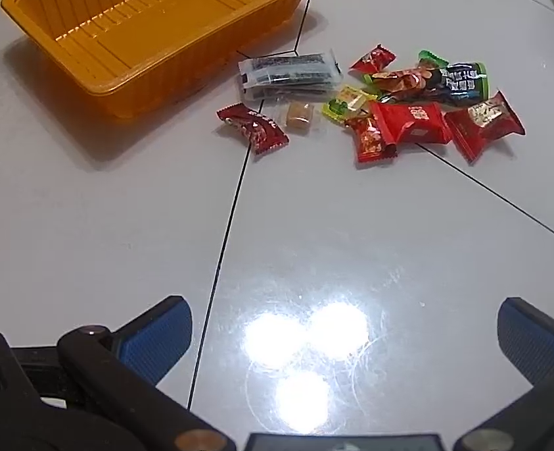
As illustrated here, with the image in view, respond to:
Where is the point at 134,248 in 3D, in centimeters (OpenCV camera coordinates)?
(-10.4, 1.8, 34.5)

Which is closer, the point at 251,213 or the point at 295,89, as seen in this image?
the point at 251,213

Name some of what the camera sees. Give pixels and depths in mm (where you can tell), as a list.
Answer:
- empty orange tray [108, 76]
- red candy [253, 126]: 385 mm
- dark packet [289, 74]: 408 mm

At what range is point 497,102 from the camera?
38.7 cm

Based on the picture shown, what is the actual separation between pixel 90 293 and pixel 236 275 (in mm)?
105

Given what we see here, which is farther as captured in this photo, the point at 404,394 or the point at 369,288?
the point at 369,288

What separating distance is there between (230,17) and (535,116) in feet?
1.023

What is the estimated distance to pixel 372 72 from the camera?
437 millimetres

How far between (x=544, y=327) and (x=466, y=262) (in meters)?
0.260

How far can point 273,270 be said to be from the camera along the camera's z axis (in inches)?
13.44

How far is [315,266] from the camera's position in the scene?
0.344 meters

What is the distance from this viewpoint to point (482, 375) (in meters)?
0.304

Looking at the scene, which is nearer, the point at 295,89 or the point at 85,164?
the point at 85,164

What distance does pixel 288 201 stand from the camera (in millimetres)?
372

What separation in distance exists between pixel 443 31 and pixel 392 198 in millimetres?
251

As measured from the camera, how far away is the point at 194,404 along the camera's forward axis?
0.292 metres

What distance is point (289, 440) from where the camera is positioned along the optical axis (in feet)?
0.211

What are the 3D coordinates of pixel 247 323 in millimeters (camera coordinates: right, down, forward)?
(-20, 65, 321)
